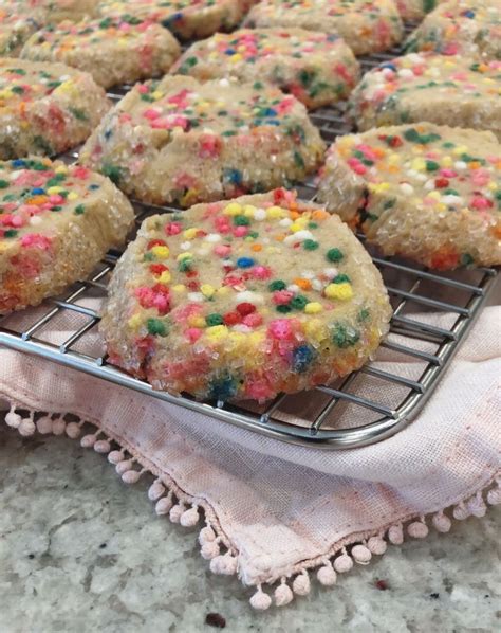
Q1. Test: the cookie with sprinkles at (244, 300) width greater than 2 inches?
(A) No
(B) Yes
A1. B

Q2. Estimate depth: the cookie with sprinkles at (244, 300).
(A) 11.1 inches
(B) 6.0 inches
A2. A

